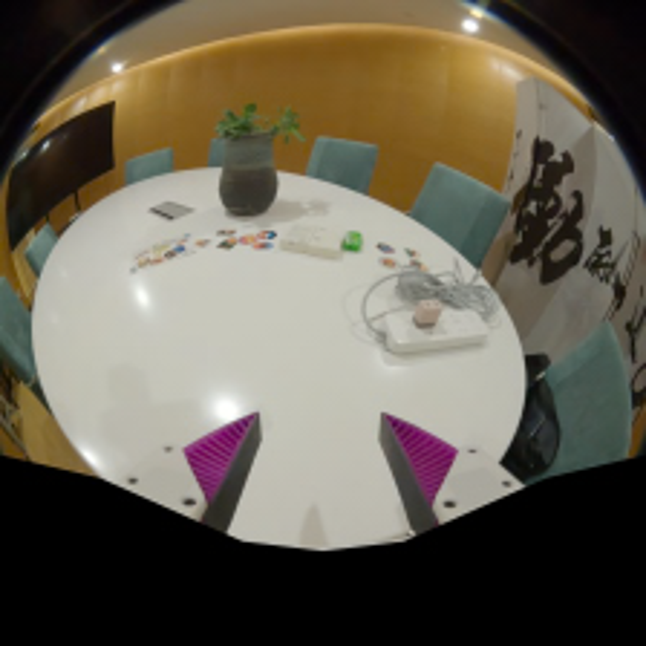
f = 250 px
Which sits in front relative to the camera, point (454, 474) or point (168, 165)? Point (454, 474)
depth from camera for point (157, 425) About 28.0 centimetres
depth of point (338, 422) About 32.5 centimetres
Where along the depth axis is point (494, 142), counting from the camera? About 139.5 centimetres
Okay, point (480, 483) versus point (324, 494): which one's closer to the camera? Point (480, 483)
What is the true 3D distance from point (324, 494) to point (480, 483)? About 24.3 centimetres
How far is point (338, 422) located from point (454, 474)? About 25.8 centimetres
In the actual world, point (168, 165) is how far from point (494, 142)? About 290.6 centimetres
